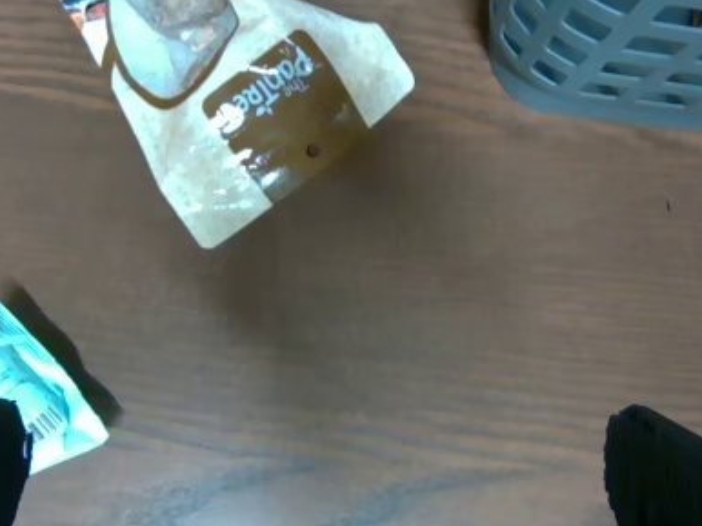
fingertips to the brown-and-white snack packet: 24.0 cm.
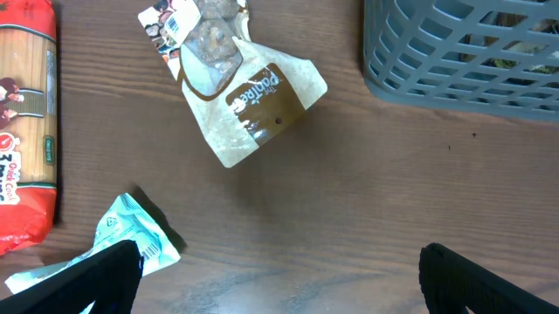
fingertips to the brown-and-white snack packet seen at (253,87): 23.9 cm.
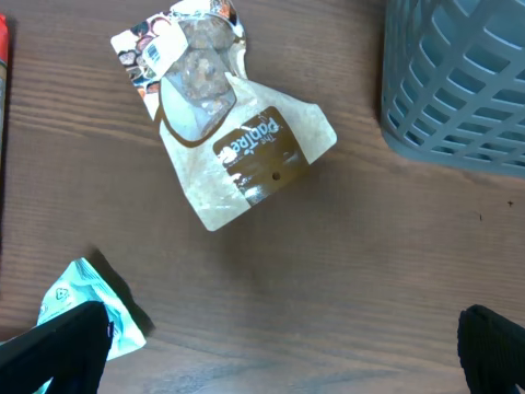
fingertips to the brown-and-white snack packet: 24.0 cm.
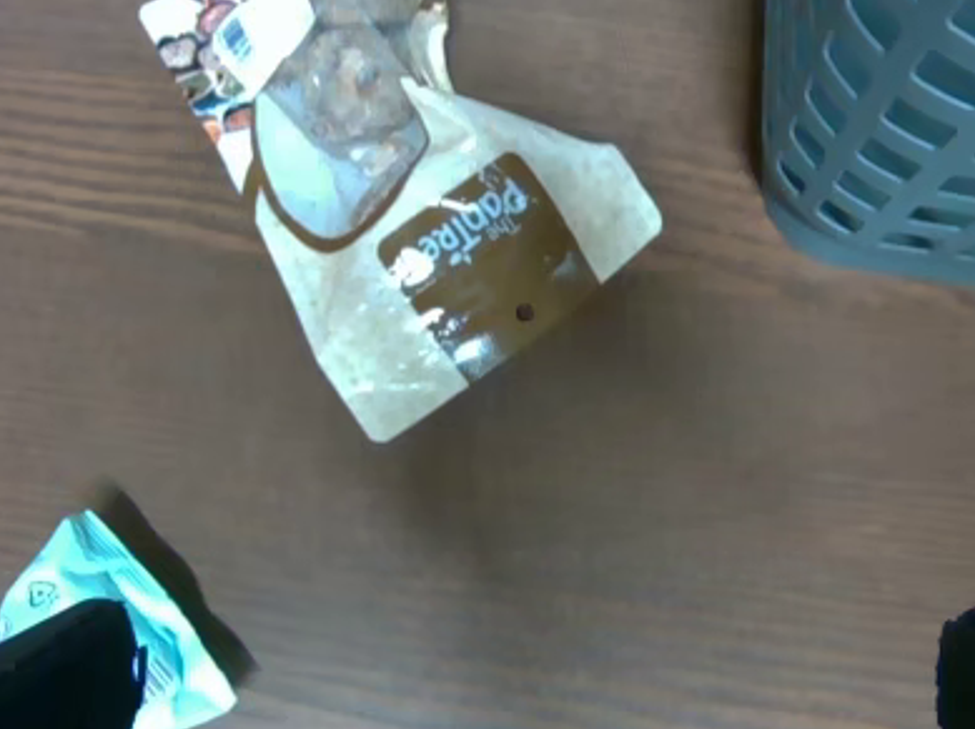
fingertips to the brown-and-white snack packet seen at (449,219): 23.9 cm.
